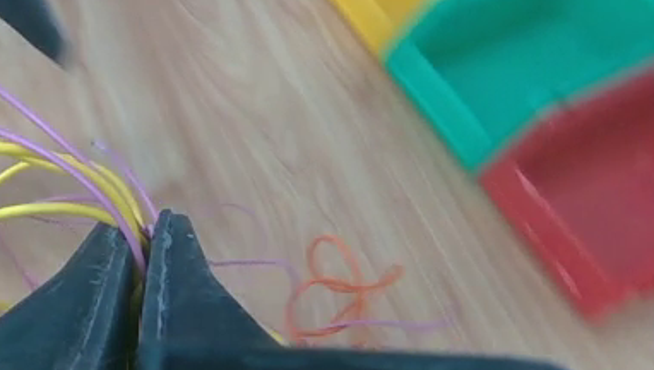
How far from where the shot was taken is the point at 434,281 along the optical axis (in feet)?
1.793

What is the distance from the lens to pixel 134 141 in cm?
59.0

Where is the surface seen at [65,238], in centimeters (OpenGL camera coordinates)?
(-20.0, -4.3, -54.2)

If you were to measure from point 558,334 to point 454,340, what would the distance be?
0.217 ft

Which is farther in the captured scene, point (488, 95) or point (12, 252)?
point (488, 95)

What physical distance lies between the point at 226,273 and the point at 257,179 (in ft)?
0.272

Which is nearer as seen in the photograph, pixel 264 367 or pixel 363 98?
pixel 264 367

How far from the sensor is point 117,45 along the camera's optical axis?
64.0 cm

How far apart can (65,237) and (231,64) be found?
0.208m

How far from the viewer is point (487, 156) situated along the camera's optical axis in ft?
1.802

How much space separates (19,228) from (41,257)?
37 millimetres

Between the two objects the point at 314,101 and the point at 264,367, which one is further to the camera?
the point at 314,101

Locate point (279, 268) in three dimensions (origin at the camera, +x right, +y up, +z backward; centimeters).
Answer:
(-3.6, -6.0, -54.3)

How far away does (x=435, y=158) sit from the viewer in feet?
1.958

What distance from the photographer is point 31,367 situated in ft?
0.228

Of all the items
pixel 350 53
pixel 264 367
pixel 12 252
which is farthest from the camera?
pixel 350 53

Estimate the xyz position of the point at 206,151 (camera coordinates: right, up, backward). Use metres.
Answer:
(-0.098, 0.027, -0.589)

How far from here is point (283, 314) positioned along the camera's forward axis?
0.525 meters

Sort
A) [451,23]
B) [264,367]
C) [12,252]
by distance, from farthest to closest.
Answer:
[451,23], [12,252], [264,367]

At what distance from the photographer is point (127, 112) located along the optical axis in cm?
60.4

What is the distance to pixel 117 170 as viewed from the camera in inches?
22.66

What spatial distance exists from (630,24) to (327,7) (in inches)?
9.31

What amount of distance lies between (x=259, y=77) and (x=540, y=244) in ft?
0.833
